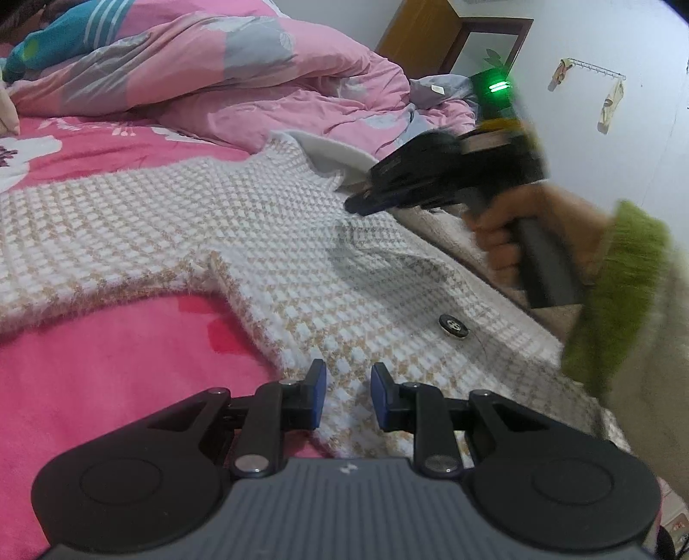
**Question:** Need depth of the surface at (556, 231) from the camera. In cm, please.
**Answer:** 17.4

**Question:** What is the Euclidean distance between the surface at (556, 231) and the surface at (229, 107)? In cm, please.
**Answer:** 53.9

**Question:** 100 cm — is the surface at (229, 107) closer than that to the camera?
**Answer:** Yes

